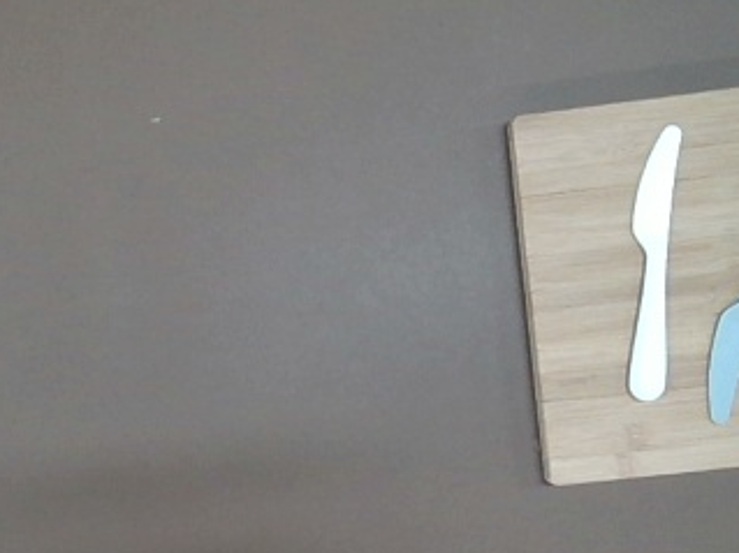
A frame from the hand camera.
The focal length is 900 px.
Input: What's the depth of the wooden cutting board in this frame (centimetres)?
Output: 58.9
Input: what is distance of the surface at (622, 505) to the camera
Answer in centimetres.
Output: 59.4
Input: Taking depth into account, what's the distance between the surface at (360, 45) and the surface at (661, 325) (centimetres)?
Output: 26.5
